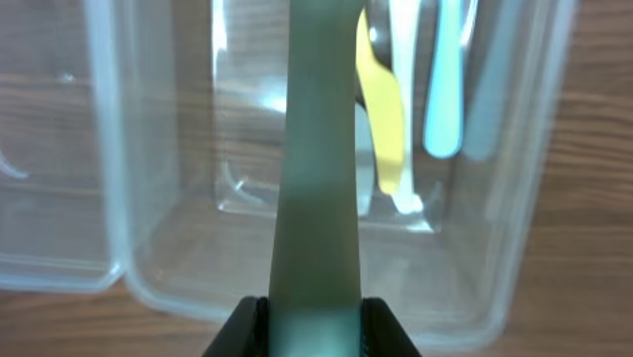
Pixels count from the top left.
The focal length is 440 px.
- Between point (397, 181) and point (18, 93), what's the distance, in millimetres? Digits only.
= 274
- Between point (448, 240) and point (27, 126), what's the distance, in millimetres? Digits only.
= 311
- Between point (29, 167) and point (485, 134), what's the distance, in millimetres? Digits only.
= 326
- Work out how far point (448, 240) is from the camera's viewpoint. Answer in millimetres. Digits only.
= 298
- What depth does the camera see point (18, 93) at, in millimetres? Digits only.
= 306
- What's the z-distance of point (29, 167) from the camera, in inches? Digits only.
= 12.8
